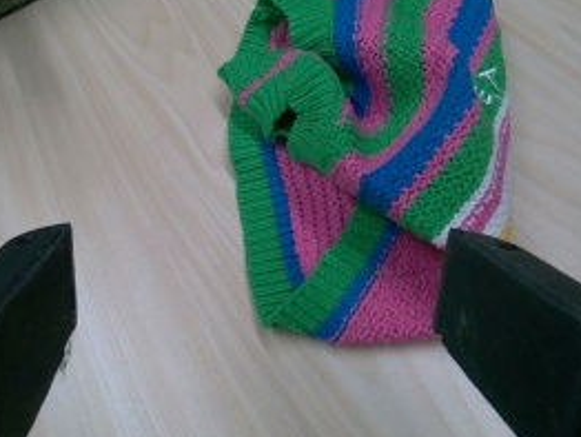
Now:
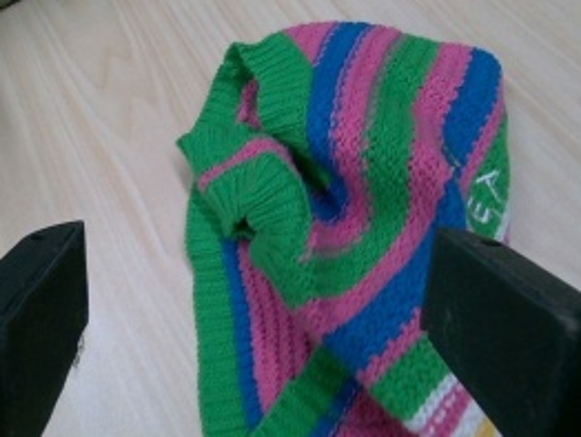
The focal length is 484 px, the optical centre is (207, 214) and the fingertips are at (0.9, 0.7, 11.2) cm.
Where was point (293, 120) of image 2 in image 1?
[322, 33]
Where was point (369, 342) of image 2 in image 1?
[400, 177]
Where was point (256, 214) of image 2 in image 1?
[296, 97]
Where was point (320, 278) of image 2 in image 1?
[355, 139]
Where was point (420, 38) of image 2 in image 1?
out of view
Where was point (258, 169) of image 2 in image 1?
[295, 66]
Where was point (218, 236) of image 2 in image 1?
[258, 141]
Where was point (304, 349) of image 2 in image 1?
[340, 224]
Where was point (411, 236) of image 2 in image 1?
[429, 102]
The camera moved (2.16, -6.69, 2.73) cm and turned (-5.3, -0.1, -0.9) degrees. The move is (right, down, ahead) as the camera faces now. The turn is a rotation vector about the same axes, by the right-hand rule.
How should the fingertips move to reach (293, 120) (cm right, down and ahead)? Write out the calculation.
Match in image 1: (322, 33)
Lens distortion: small
With the camera's turn undone = (322, 33) rotated by (5.3, 0.1, 0.9) degrees = (331, -18)
Shift in y = -18 - 120 = -138 px
Pixels from centre = -18 - 214 = -232 px
Depth = (focal length * move down - pixels from centre * move ahead) / shift = (484 * (-6.69) - (-232) * 2.73) / (-138) = (-3237.96 - (-633.36)) / (-138) = -2604.6 / (-138) = 18.9 cm
Right of the camera = (x - centre x) * depth / focal length = (293 - 207) * 18.9 / 484 = 3.4 cm
Down from the camera = (y - centre y) * depth / focal length = (120 - 214) * 18.9 / 484 = -3.7 cm
Offset = (right, down, depth) - fingertips = (3.4, -3.7, 18.9) - (0.9, 0.7, 11.2) = (2.5, -4.4, 7.7) cm
Between the fingers? no
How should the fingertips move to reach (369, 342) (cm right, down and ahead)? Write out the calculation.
Match in image 1: (400, 177)
Lens distortion: small
With the camera's turn undone = (400, 177) rotated by (5.3, 0.1, 0.9) degrees = (404, 135)
Shift in y = 135 - 342 = -207 px
Pixels from centre = 135 - 214 = -79 px
Depth = (focal length * move down - pixels from centre * move ahead) / shift = (484 * (-6.69) - (-79) * 2.73) / (-207) = (-3237.96 - (-215.67)) / (-207) = -3022.29 / (-207) = 14.6 cm
Right of the camera = (x - centre x) * depth / focal length = (369 - 207) * 14.6 / 484 = 4.9 cm
Down from the camera = (y - centre y) * depth / focal length = (342 - 214) * 14.6 / 484 = 3.9 cm
Offset = (right, down, depth) - fingertips = (4.9, 3.9, 14.6) - (0.9, 0.7, 11.2) = (4.0, 3.2, 3.4) cm
Between the fingers? no
